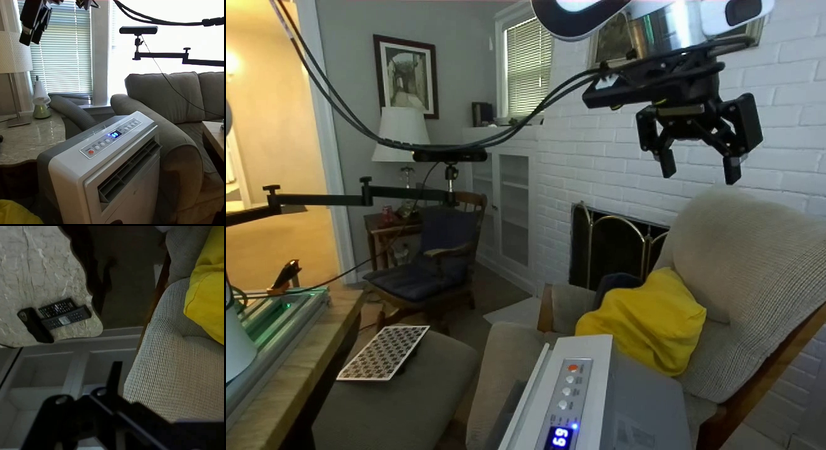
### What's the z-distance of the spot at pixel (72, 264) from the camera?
67.3 centimetres

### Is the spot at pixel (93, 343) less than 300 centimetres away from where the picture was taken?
yes

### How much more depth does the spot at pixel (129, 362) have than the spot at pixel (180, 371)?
91.1 centimetres

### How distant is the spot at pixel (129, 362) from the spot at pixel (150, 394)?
92.0 centimetres

